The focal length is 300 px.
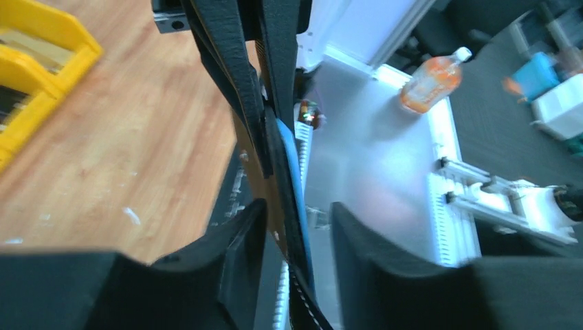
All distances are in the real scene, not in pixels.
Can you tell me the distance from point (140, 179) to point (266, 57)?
0.448m

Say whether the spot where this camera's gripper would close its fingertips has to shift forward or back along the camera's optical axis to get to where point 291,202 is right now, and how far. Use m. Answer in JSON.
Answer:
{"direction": "back", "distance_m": 0.037}

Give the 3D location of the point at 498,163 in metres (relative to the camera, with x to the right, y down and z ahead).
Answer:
(1.722, -0.041, 2.507)

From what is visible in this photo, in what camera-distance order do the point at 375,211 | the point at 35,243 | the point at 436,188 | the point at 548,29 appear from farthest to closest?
the point at 548,29 > the point at 436,188 > the point at 375,211 > the point at 35,243

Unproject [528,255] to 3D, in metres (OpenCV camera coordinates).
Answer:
(0.624, 0.235, 0.790)

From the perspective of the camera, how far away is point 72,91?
508 millimetres

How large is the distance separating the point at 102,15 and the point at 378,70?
2.353ft

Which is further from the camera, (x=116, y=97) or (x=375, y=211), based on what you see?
(x=375, y=211)

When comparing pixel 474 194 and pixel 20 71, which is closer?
pixel 20 71

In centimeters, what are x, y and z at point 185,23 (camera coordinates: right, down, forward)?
(-5.5, -7.2, 14.7)

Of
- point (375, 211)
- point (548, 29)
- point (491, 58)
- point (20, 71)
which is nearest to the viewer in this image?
point (20, 71)

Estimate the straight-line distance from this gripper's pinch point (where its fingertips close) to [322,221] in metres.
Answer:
0.436

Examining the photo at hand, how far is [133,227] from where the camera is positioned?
0.445 meters

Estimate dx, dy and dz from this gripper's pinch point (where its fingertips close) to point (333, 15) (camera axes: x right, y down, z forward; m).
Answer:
(0.058, -0.256, 0.311)

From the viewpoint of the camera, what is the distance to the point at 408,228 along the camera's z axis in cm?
65.2

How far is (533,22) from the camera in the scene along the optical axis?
4085 mm

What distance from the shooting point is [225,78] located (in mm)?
140

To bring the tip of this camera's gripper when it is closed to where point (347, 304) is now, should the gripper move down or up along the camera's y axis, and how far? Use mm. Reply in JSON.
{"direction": "down", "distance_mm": 23}

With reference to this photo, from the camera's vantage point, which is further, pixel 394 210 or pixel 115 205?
pixel 394 210

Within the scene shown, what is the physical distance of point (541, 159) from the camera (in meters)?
2.849

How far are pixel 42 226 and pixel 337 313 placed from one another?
0.460 m

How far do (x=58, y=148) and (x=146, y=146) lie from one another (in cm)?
12.3

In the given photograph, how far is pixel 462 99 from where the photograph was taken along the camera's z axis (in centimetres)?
278.8

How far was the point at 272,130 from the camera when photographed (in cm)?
11.8

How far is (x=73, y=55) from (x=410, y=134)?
0.780 metres

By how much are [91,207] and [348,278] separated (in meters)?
0.473

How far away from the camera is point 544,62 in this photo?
3.381 metres
